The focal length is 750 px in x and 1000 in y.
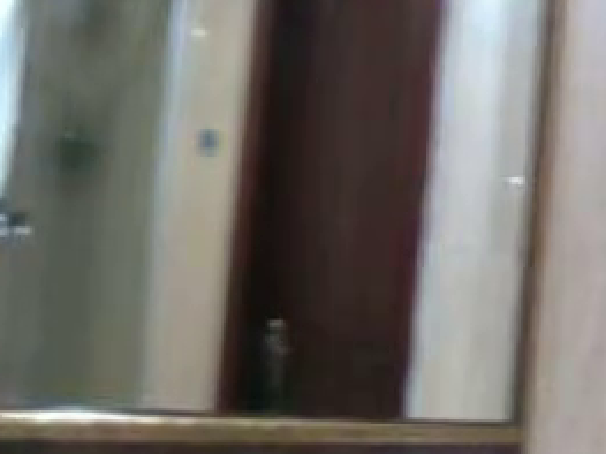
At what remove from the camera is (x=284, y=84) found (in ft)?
5.838

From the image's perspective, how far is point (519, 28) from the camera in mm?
1283

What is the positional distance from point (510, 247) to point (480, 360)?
0.153 m

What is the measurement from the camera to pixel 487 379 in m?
1.238

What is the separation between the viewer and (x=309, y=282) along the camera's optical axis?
163.2 centimetres

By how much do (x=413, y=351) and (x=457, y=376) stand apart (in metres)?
0.097

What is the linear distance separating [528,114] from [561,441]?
1.268ft

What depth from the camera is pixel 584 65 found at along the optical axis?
1200 millimetres

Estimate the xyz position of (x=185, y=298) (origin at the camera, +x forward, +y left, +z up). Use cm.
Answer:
(191.5, 28.1, -13.2)

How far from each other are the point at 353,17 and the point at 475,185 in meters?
0.485

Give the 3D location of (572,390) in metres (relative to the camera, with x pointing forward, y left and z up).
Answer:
(1.129, -0.422, -0.191)

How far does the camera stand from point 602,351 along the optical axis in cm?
110.2

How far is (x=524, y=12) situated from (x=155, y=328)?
3.715ft

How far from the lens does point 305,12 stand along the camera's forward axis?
5.834 feet

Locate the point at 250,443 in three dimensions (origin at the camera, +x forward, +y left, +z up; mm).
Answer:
(803, 52, -171)

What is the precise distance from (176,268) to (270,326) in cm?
38.1

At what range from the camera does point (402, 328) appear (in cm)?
137.3

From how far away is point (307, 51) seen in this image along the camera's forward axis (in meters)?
1.760
